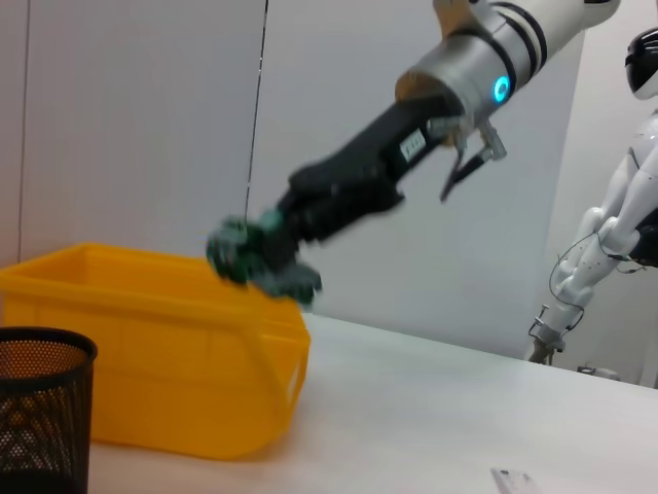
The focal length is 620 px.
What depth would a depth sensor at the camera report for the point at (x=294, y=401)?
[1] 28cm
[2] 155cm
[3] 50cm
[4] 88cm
3
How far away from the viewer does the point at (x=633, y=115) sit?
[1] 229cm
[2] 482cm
1
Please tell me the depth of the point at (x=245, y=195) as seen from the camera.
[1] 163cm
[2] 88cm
2
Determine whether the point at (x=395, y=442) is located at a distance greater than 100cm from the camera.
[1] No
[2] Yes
1
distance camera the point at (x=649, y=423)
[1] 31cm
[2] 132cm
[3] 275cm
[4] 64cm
4
